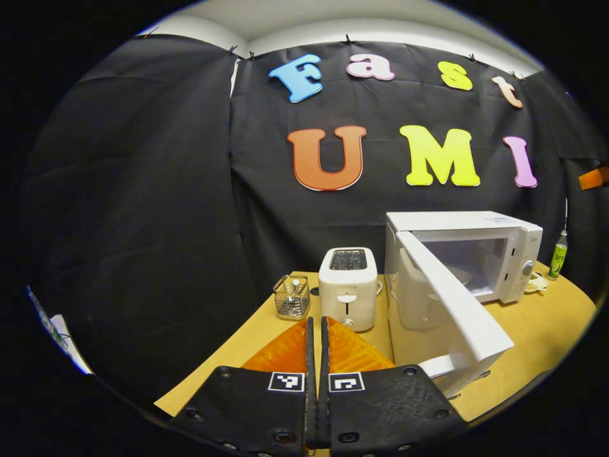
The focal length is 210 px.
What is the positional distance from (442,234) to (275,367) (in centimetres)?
37.0

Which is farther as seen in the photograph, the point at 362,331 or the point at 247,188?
the point at 247,188

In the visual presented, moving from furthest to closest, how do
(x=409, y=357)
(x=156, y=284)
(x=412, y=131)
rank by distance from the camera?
(x=412, y=131) > (x=156, y=284) > (x=409, y=357)

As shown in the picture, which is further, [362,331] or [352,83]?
[352,83]

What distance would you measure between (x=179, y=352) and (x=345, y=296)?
28.16 inches

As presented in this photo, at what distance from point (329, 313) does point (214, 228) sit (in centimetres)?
54.5

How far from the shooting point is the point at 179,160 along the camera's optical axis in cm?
56.7

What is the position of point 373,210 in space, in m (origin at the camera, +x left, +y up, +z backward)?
(-0.249, 0.076, -0.705)

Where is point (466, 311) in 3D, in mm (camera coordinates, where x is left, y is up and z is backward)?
(-108, -64, -93)

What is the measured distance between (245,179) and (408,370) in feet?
2.643

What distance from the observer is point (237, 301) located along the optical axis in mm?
775

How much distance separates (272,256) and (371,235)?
0.396 m

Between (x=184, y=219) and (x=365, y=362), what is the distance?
0.699 metres

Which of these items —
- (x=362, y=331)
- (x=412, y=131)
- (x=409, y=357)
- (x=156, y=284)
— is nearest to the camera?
(x=409, y=357)

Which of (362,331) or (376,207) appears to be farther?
(376,207)

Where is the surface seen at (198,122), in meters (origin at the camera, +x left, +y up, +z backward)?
(0.414, 0.453, -0.593)

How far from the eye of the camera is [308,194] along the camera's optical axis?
2.421ft

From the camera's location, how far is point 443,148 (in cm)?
61.3

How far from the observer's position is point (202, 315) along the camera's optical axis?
643 millimetres

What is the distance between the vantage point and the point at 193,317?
611mm

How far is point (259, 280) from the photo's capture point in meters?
0.836

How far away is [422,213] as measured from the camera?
52.5 centimetres

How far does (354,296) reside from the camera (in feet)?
1.121
